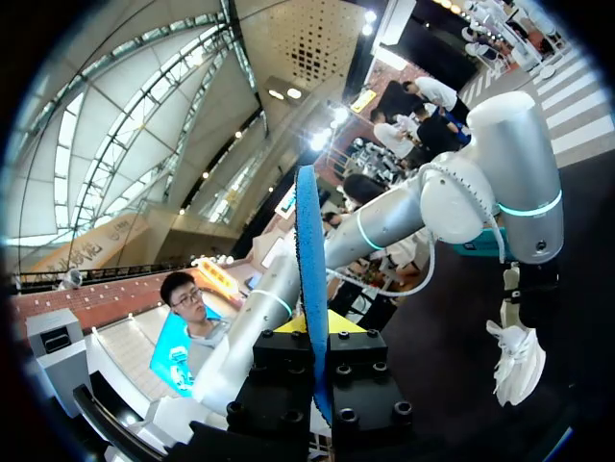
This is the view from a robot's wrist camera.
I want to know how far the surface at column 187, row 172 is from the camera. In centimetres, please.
The camera sees the surface at column 187, row 172 at a depth of 443.4 cm.
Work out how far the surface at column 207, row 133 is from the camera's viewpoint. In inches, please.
In this image, the depth of the surface at column 207, row 133 is roughly 167.3 in.
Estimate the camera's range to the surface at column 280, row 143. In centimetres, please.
The surface at column 280, row 143 is at a depth of 609.8 cm.
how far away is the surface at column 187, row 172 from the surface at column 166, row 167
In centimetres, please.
The 3D distance between the surface at column 166, row 167 and the surface at column 187, row 172 comes to 70.4 cm.
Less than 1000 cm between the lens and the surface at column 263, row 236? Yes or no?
Yes
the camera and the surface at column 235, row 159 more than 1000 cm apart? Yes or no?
No
